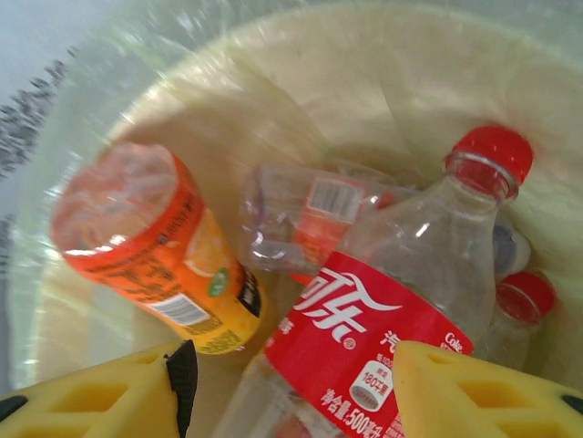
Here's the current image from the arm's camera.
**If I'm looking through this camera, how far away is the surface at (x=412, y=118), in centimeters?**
Roughly 18.8 centimeters.

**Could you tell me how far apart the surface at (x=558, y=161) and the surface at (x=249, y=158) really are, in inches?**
Roughly 6.6 inches.

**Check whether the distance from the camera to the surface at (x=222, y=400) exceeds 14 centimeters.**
Yes.

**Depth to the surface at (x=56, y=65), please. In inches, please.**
Roughly 13.4 inches.

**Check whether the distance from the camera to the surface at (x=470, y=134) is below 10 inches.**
Yes.

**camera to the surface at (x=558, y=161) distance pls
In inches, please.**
Roughly 4.9 inches.

